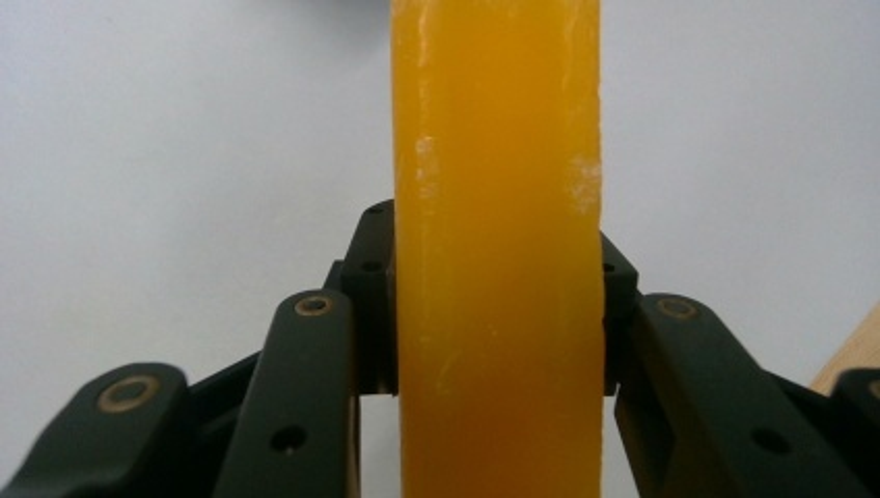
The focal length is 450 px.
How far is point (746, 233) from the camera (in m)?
0.203
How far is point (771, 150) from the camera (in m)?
0.207
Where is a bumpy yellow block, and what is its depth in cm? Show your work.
Pixel: (497, 57)
Edges: (397, 250), (599, 247)
Span in the image = sqrt((599 - 397)^2 + (250 - 247)^2) = 202 px
Physical span ≈ 3.3 cm
Distance from the camera = focal length * physical span / span in the image = 450 * 3.3 / 202 = 7.4 cm
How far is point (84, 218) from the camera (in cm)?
20.1
